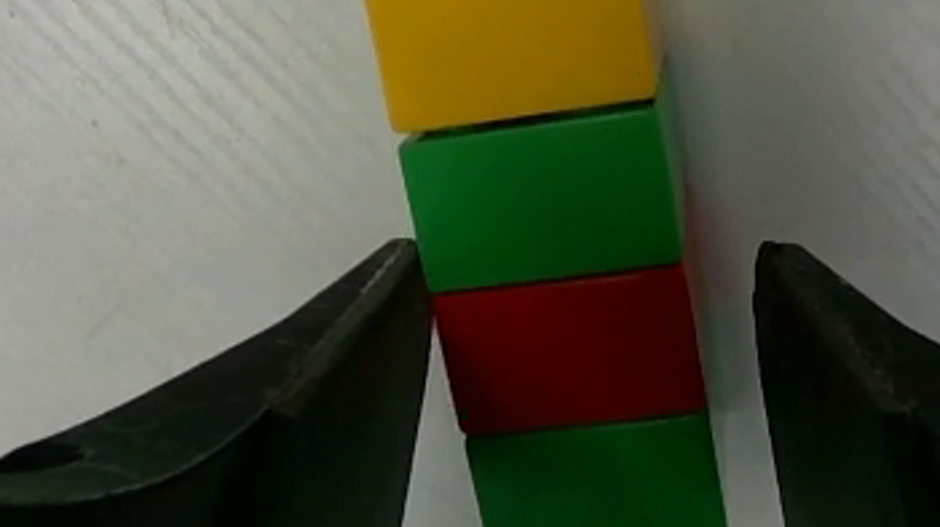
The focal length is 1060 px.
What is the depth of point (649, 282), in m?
0.126
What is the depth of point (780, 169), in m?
0.155
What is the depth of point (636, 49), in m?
0.119
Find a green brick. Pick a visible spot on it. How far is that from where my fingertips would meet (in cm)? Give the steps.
Where the fingertips would meet: at (588, 263), depth ≈ 14.9 cm
Green brick: at (611, 488), depth ≈ 13.2 cm
Ahead = object depth - fingertip depth = 13.2 - 14.9 = -1.7 cm
Right of the fingertips ≈ 0.3 cm
Down from the fingertips ≈ 2.6 cm
Straight-line distance = √(ahead² + right² + down²) = √((-1.7)² + 0.3² + 2.6²) = 3.1 cm
